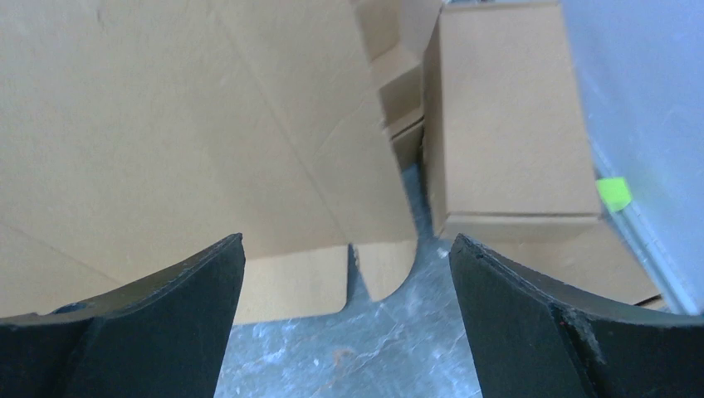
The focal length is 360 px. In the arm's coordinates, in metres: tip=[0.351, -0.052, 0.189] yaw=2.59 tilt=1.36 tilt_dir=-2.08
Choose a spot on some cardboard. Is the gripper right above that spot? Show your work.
Cardboard: pixel (192, 133)
Where the gripper would land: (388, 312)
Error right in the picture ≈ -0.099 m
Error up in the picture ≈ 0.081 m
Picture right, in the arm's axes = (cos(yaw), sin(yaw)) = (cos(2.59), sin(2.59)) = (-0.852, 0.524)
Picture up, in the arm's axes = (-sin(yaw), cos(yaw)) = (-0.524, -0.852)
Move = error right · picture right + error up · picture up = -0.099 · (-0.852, 0.524) + 0.081 · (-0.524, -0.852) = (0.042, -0.121) m
New position = tip + move = (0.351, -0.052) + (0.042, -0.121) = (0.393, -0.173) m
Distance to move = √(0.042² + (-0.121)²) = 0.128 m
Lined up (within 0.02 m)? 0.128 ≥ 0.02, so no
